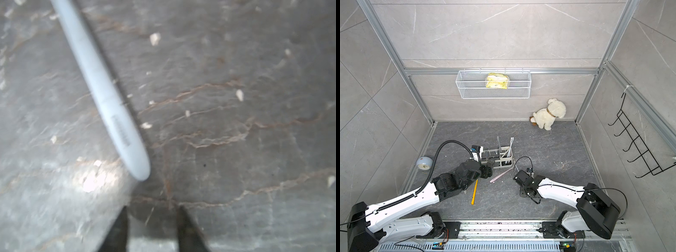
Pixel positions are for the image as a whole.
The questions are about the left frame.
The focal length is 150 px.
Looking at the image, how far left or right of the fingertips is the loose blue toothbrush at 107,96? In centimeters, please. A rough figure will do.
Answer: From here, 3 cm to the left.
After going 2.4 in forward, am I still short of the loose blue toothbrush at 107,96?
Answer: no
